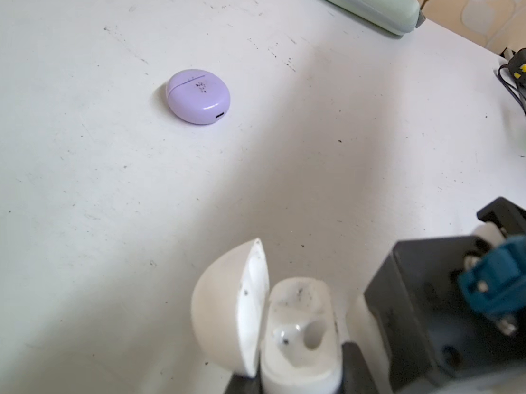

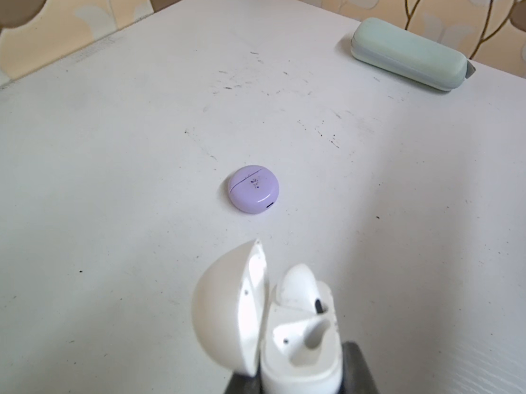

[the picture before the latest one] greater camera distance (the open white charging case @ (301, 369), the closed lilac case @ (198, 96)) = the closed lilac case
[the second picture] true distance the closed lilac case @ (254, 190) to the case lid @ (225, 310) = 22.4cm
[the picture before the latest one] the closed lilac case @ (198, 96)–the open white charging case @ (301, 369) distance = 21.5cm
